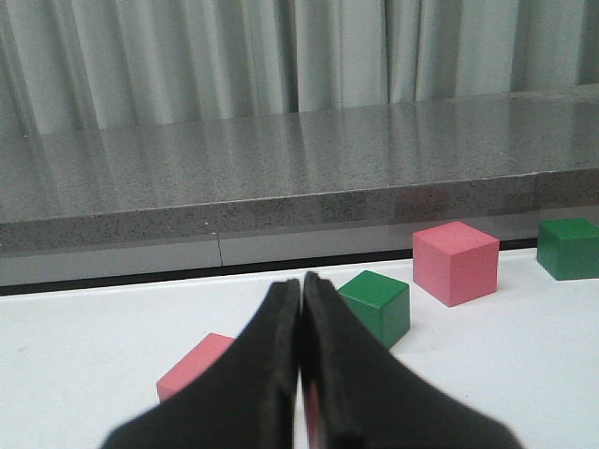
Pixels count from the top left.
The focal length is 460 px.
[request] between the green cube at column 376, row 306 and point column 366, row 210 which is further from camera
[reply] point column 366, row 210
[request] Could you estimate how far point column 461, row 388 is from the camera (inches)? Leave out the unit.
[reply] 14.3
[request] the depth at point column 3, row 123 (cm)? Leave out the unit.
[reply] 109.6
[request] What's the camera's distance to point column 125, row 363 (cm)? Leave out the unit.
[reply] 42.7
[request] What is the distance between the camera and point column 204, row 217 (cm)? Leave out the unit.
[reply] 53.4
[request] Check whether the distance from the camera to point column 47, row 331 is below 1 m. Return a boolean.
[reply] true
